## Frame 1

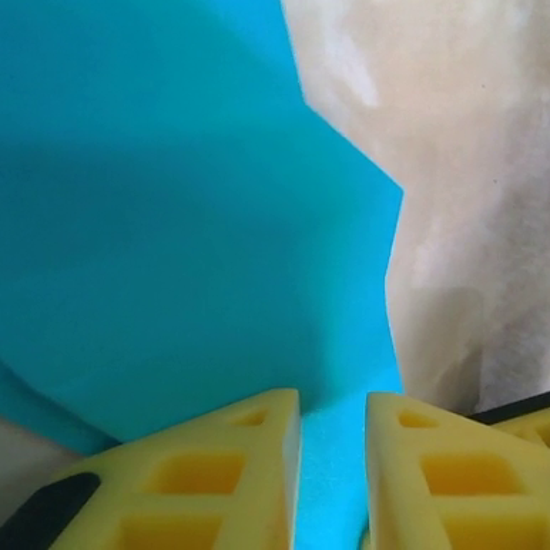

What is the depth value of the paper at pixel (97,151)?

approx. 6.5 cm

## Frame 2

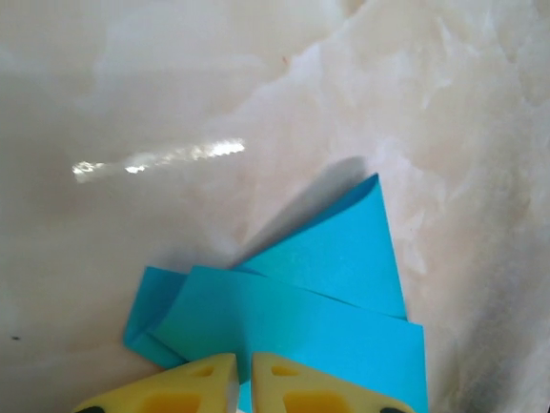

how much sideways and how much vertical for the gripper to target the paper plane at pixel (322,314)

2.2 cm right, then 0.6 cm up

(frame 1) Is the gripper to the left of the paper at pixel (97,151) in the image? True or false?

false

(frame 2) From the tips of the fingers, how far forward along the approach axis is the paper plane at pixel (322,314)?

approx. 1.4 cm

